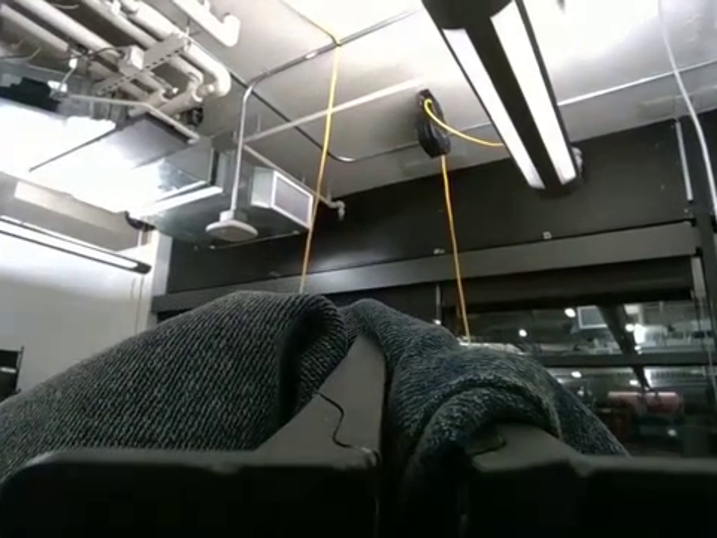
Estimate, in the real 3D scene, the distance from point column 592, row 136 to point column 332, row 172. (in feet) Number only.
6.0
Which is farther out, point column 166, row 380 or point column 596, row 24?
point column 596, row 24
Checking: how far is point column 251, row 369 from my camera right now, in feet? Number only.
0.3
Is point column 686, row 54 farther from the camera than point column 332, row 172, or is it the other way around?
point column 332, row 172
depth from camera for point column 592, row 136
(in feet) Number only.
10.9
Calculate the distance from point column 166, row 380 to point column 686, row 54. (in feet) Number only.
10.8
